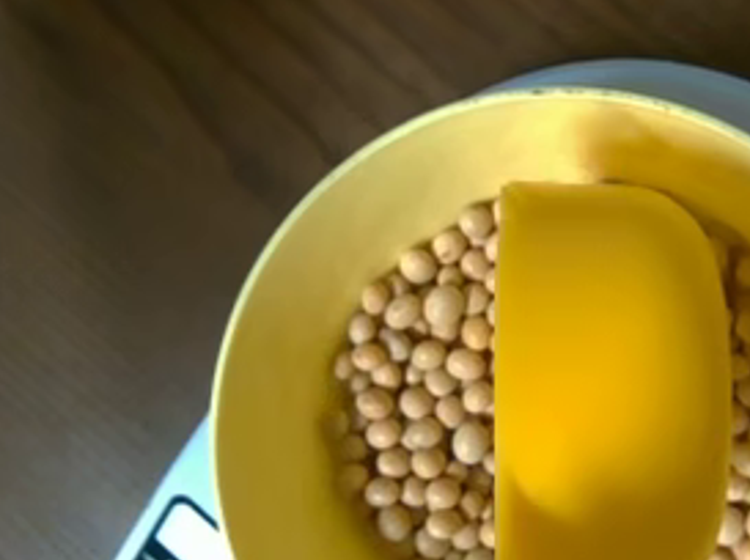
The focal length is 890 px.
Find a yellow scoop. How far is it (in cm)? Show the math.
Position in the image: (611, 399)
Edges: (495, 399), (729, 399)
Size in pixels = 729 − 495 = 234 px
Actual size ≈ 3.2 cm
Depth = focal length × actual size / size in pixels = 890 × 3.2 / 234 = 12.2 cm
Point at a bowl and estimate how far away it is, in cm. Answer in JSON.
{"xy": [303, 522], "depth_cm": 16.9}
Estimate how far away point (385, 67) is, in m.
0.227
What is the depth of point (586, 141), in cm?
14.9
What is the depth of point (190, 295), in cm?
24.7
